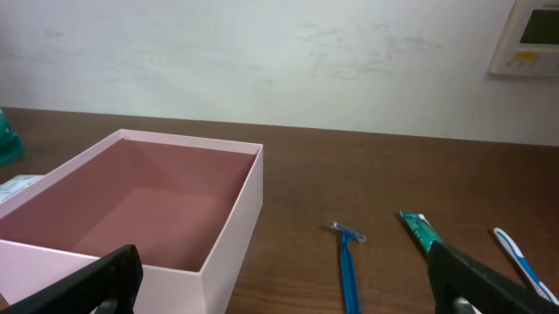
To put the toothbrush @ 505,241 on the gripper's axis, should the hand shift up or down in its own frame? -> down
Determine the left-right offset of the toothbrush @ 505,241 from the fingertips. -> right 26.7cm
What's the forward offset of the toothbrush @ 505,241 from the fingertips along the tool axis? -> around 18.9cm
